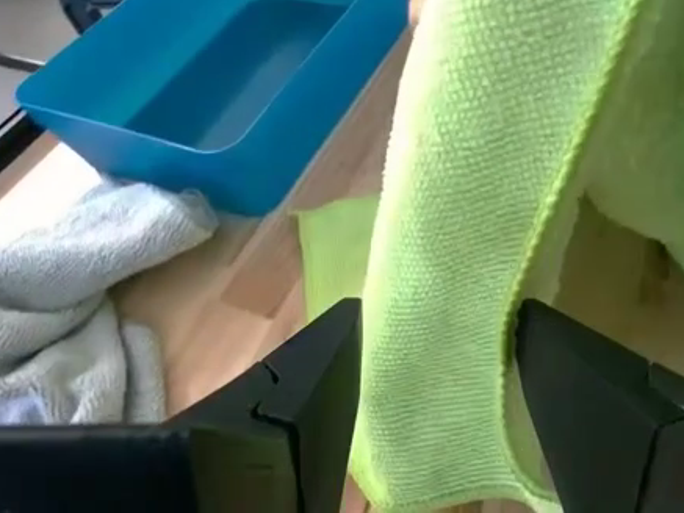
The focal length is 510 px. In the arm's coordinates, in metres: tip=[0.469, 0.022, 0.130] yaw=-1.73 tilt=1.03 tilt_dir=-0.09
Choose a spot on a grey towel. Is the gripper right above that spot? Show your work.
Grey towel: pixel (28, 355)
Where the gripper would land: (446, 324)
Gap right in the picture ≈ -0.208 m
Gap up in the picture ≈ 0.056 m, ignoring height (the point only appears below the landing spot because of the viewpoint)
Picture right, in the arm's axes = (cos(yaw), sin(yaw)) = (cos(-1.73), sin(-1.73)) = (-0.159, -0.987)
Picture up, in the arm's axes = (-sin(yaw), cos(yaw)) = (0.987, -0.159)
Move = gap right × picture right + gap up × picture up = -0.208 × (-0.159, -0.987) + 0.056 × (0.987, -0.159) = (0.088, 0.196) m
Target = tip + move = (0.469, 0.022) + (0.088, 0.196) = (0.557, 0.218) m
Distance to move = √(0.088² + 0.196²) = 0.215 m
Lined up (within 0.02 m)? 0.215 ≥ 0.02, so no
